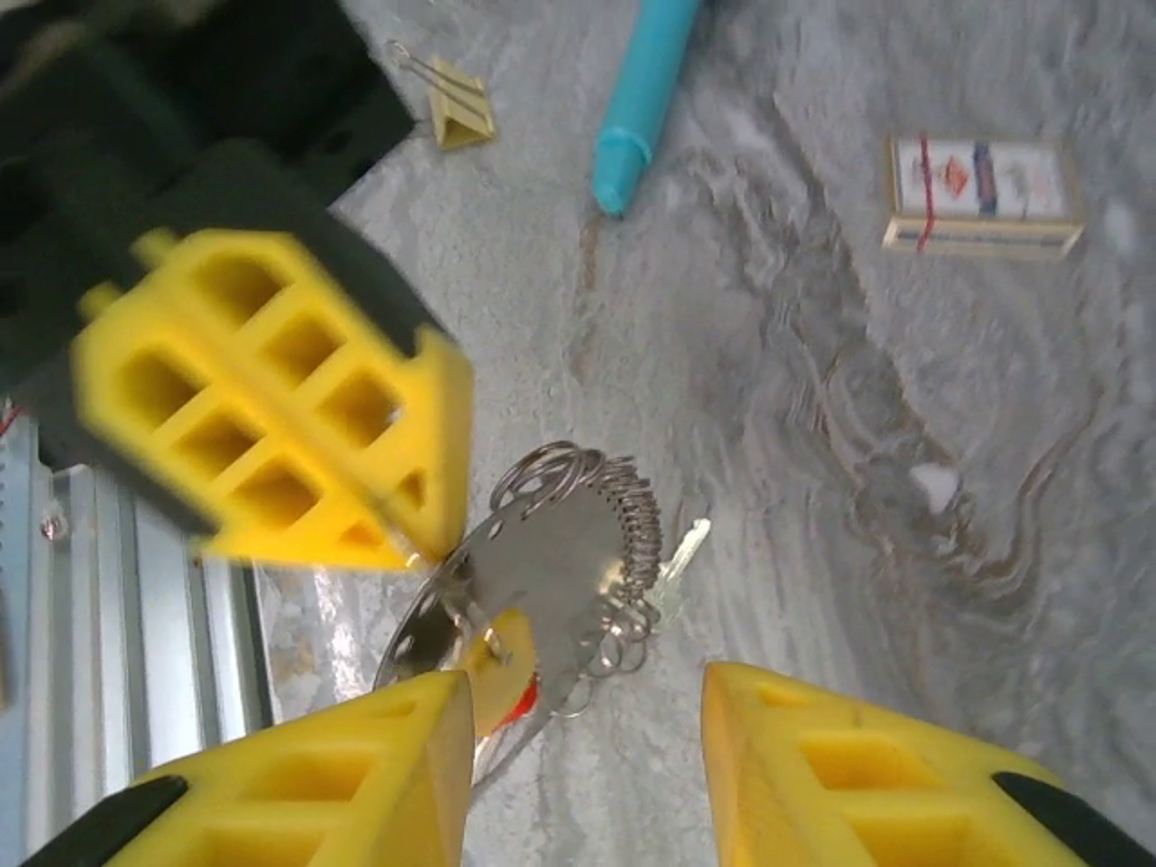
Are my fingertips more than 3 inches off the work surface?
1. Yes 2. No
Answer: 1
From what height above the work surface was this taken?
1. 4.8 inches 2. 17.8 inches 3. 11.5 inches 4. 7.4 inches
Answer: 3
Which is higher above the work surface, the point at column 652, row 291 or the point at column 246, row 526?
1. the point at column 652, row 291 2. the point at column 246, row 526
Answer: 2
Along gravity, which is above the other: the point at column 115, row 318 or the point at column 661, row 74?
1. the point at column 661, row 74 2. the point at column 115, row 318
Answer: 2
